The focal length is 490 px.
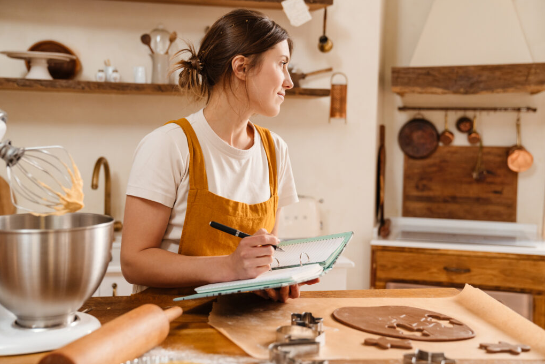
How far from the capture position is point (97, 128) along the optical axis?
2.61 meters

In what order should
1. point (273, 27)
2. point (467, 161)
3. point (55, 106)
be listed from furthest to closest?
point (467, 161), point (55, 106), point (273, 27)

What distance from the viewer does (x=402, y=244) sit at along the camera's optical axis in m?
2.55

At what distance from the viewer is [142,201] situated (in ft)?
3.86

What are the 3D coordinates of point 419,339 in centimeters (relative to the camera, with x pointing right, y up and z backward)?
(25, -27, -84)

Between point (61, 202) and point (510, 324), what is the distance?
0.81 metres

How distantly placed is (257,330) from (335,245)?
0.32 meters

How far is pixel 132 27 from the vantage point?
2.59 metres

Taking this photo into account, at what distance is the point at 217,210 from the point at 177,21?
167 centimetres

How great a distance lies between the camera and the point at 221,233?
1.27 m

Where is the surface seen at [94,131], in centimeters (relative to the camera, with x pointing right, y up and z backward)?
(-94, 26, -261)

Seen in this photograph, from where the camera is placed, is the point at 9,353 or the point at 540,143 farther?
the point at 540,143

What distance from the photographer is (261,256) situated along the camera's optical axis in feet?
3.28

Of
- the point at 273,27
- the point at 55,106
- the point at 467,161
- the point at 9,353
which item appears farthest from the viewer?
the point at 467,161

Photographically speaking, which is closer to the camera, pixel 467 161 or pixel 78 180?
pixel 78 180

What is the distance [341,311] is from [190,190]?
19.2 inches

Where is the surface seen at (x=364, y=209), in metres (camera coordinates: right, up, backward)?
(0.52, -0.15, -2.77)

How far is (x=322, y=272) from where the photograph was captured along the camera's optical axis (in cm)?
95

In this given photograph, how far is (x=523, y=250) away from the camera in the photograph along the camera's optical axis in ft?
7.97

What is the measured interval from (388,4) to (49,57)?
6.72ft

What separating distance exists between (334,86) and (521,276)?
1344 millimetres

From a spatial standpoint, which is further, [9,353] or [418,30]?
[418,30]

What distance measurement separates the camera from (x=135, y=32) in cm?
259
